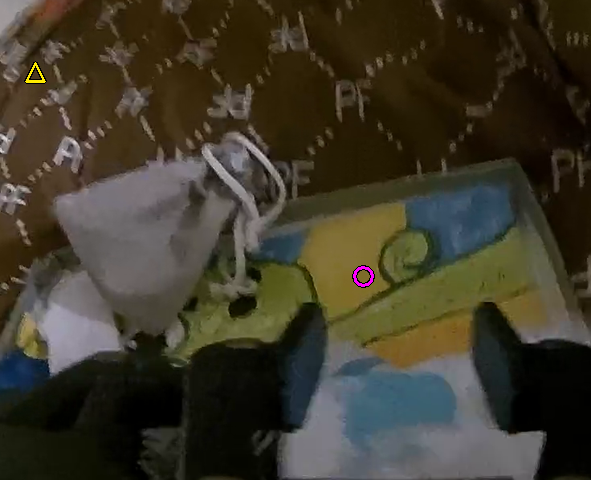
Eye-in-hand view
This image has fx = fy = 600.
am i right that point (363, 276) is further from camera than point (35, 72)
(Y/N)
N

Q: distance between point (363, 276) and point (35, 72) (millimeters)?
about 419 millimeters

